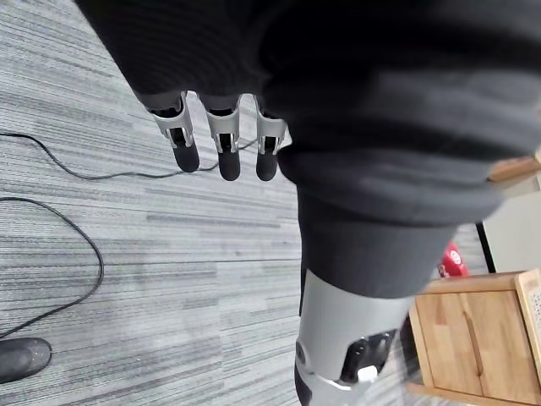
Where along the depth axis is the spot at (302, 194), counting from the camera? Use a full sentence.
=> Along the camera's viewing axis, the spot at (302, 194) is 63 millimeters out.
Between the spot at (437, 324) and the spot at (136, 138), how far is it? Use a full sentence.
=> The spot at (437, 324) lies at a distance from the spot at (136, 138) of about 1371 millimeters.
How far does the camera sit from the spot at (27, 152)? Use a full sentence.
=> The distance between the lens and the spot at (27, 152) is 562 millimeters.
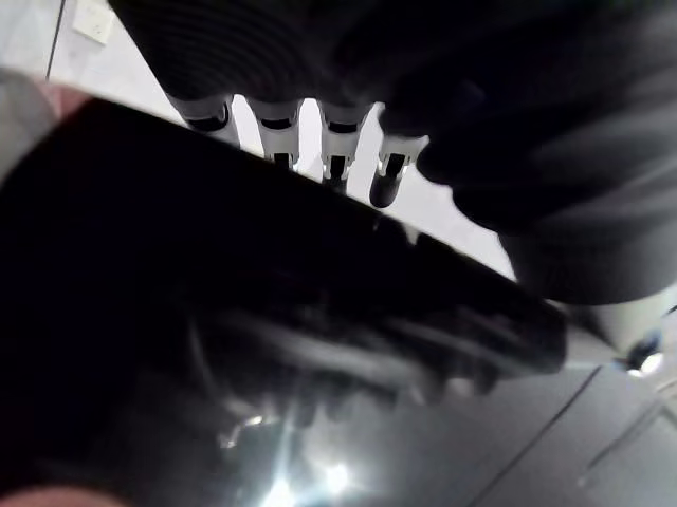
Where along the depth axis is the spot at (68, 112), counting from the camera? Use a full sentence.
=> Along the camera's viewing axis, the spot at (68, 112) is 111 millimeters out.
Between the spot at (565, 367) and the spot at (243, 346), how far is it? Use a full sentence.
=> The spot at (565, 367) lies at a distance from the spot at (243, 346) of about 79 millimeters.
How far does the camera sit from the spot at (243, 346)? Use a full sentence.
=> The distance between the lens and the spot at (243, 346) is 81 millimeters.
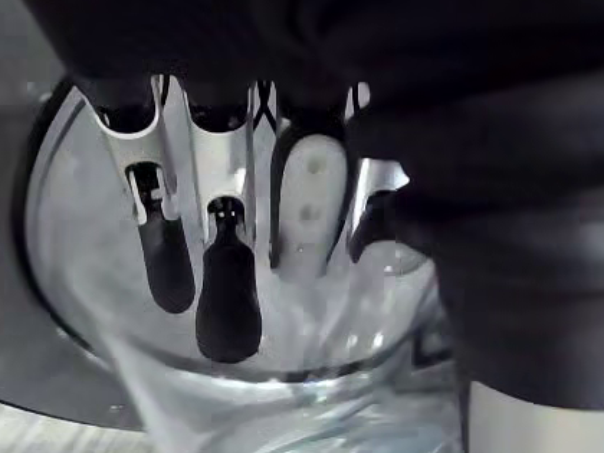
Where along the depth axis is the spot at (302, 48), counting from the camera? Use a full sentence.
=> Along the camera's viewing axis, the spot at (302, 48) is 67 millimeters out.
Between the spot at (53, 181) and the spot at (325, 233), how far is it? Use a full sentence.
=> The spot at (53, 181) lies at a distance from the spot at (325, 233) of about 129 millimeters.
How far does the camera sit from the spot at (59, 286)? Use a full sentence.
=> The distance between the lens and the spot at (59, 286) is 218 millimeters.
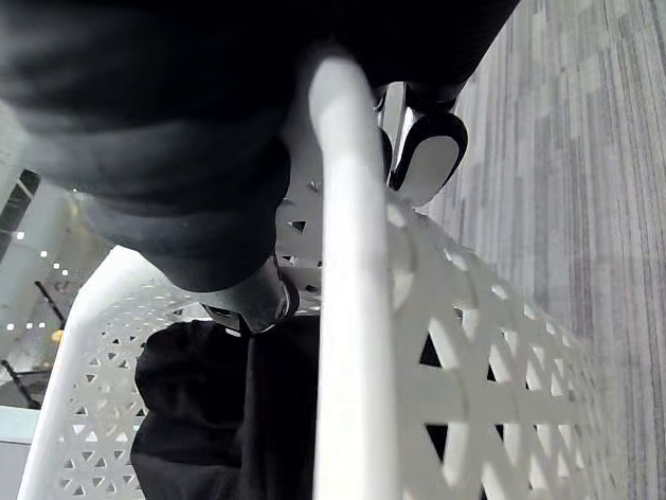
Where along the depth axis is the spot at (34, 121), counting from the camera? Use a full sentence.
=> Along the camera's viewing axis, the spot at (34, 121) is 41 millimeters out.
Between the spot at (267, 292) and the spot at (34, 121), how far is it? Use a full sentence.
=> The spot at (267, 292) lies at a distance from the spot at (34, 121) of about 66 millimeters.
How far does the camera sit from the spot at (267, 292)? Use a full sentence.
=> The distance between the lens and the spot at (267, 292) is 97 millimeters.
